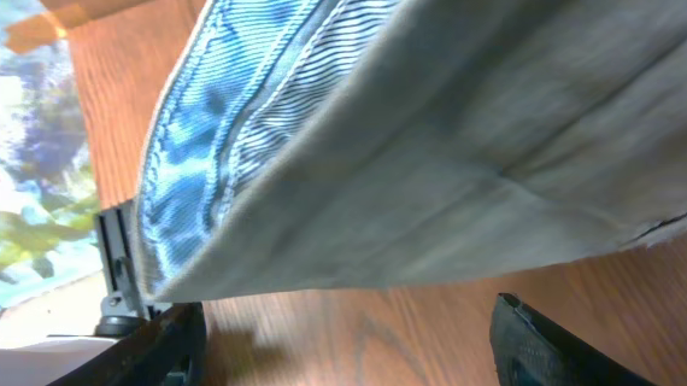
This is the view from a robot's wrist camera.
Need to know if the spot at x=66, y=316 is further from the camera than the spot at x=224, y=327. yes
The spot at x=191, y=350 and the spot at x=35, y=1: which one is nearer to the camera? That would be the spot at x=191, y=350.
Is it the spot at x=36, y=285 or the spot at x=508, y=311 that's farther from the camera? The spot at x=36, y=285 is deeper.
